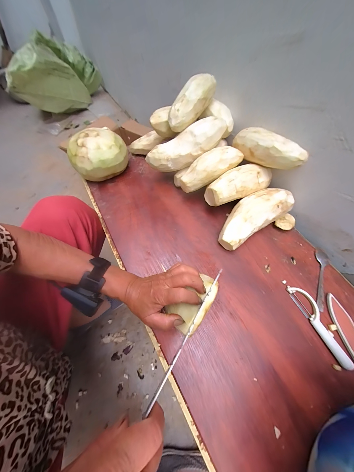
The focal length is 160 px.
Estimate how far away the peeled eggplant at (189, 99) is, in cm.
35.4
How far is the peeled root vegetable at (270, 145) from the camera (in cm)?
33.9
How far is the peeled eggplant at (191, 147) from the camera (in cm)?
37.2
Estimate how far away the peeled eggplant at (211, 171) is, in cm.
36.0
